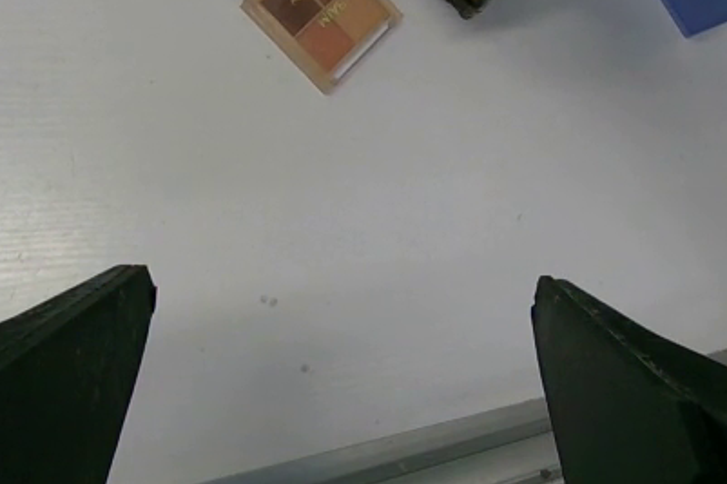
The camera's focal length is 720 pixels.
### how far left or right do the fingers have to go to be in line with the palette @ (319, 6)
Looks like 2.2 centimetres left.

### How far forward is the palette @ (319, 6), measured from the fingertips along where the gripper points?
That'd be 25.5 centimetres.

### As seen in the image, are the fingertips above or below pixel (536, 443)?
The fingertips appear above pixel (536, 443) in the image.

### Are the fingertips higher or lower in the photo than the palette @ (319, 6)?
In the photo, the fingertips appear lower than the palette @ (319, 6).

